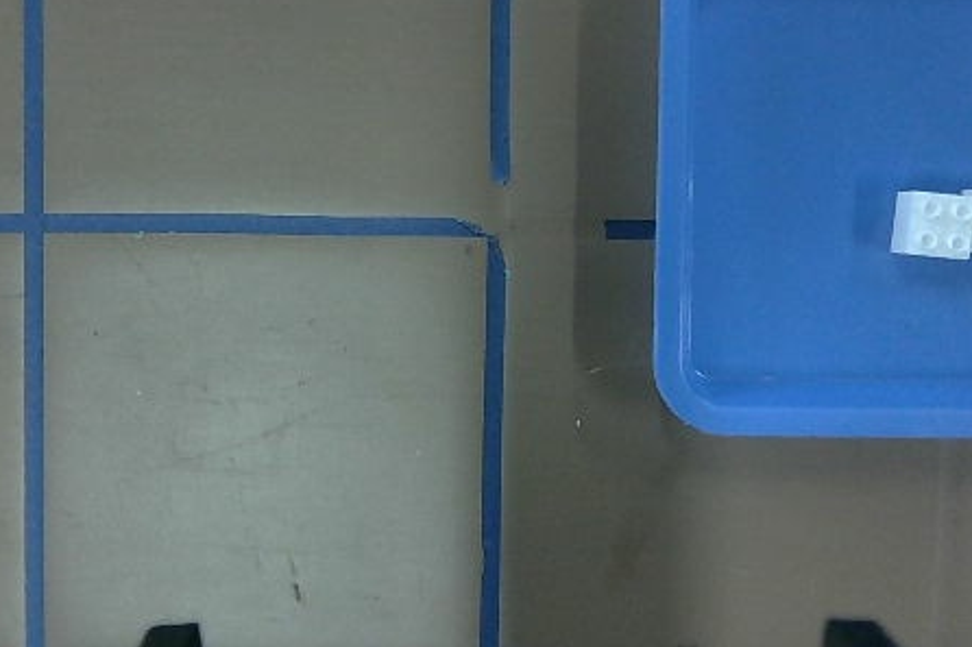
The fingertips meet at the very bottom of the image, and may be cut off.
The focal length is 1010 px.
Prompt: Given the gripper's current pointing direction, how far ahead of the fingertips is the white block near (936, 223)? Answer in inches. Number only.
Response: 13.9

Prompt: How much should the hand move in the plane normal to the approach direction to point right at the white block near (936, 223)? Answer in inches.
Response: 9.2 to the right; 1.6 up

